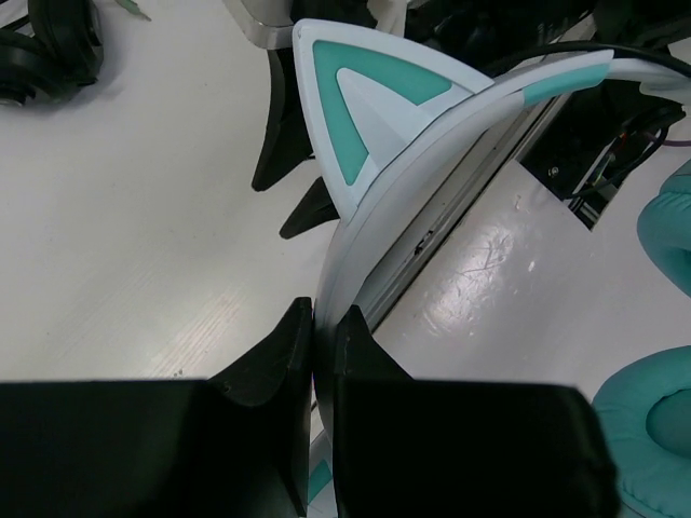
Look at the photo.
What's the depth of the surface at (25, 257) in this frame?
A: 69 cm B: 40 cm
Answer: B
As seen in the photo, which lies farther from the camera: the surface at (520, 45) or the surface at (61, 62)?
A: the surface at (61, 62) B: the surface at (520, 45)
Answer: A
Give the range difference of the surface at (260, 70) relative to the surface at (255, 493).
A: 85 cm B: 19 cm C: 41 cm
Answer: C
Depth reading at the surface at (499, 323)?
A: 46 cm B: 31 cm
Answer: A
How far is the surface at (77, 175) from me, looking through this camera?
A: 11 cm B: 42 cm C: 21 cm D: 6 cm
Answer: B
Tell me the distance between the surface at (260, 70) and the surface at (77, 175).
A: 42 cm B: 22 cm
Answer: B
